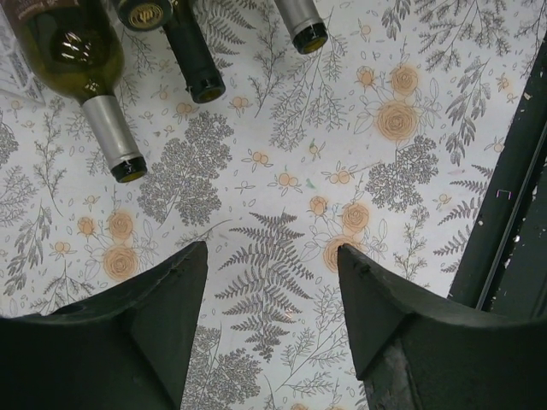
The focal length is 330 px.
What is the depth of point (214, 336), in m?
0.35
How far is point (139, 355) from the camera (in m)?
0.08
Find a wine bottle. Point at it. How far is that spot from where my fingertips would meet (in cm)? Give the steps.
Where the fingertips would meet: pixel (270, 251), depth ≈ 14.9 cm
Wine bottle: pixel (206, 85), depth ≈ 26.4 cm
Ahead = object depth − fingertip depth = 26.4 − 14.9 = 11.5 cm
Right of the fingertips ≈ -5.2 cm
Down from the fingertips ≈ -11.6 cm
Distance = √(ahead² + right² + down²) = √(11.5² + (-5.2)² + (-11.6)²) = 17.1 cm
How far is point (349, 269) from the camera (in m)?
0.13
